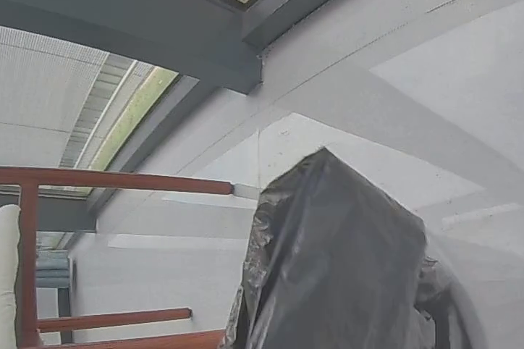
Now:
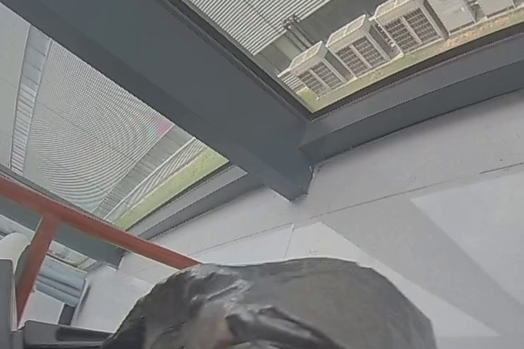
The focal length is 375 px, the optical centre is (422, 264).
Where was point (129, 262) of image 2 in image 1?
[108, 216]
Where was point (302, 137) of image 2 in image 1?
[242, 29]
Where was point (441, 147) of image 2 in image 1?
[381, 1]
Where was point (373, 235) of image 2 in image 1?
[337, 100]
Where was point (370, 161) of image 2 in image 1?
[314, 34]
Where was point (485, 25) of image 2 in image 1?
out of view
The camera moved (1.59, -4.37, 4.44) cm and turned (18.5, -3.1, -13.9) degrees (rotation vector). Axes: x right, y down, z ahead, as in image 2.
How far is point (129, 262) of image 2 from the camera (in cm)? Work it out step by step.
Match in image 1: (108, 216)
Lens distortion: too large to triangulate
Depth: about 140.6 cm
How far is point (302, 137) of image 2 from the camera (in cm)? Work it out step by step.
Match in image 1: (242, 29)
Lens distortion: too large to triangulate
Depth: about 72.9 cm
